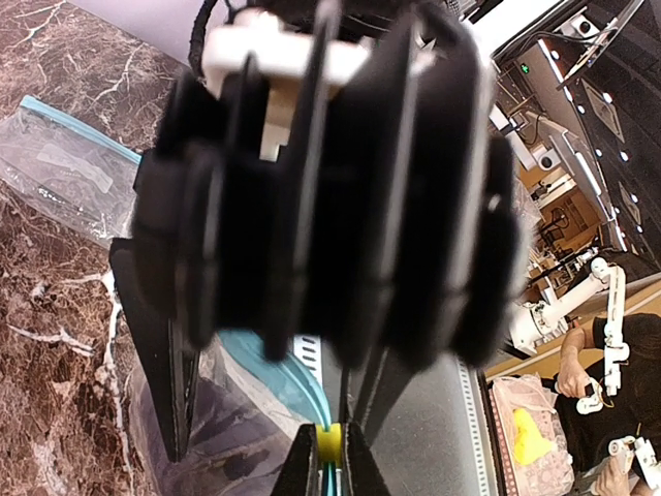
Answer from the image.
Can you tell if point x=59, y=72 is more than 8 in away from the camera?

Yes.

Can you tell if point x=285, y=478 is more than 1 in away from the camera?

Yes.

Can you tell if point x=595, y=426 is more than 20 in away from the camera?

Yes.

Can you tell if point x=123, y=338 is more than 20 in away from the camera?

No.

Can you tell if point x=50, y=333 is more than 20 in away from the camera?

No.

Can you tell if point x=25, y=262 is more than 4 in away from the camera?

Yes.

